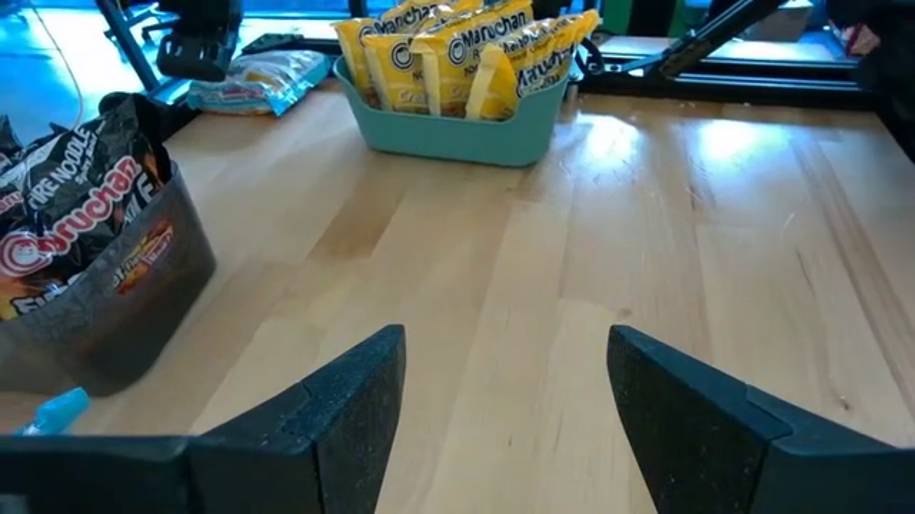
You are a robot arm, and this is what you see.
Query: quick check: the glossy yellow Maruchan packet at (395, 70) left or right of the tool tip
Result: Left.
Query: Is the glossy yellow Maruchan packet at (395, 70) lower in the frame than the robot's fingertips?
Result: No.
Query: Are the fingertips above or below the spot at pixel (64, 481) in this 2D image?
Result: Above.
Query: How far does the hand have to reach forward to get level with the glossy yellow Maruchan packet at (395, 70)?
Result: 32.3 centimetres.
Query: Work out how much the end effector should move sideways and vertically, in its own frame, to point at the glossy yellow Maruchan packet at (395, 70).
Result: 6.7 centimetres left; 7.4 centimetres up.
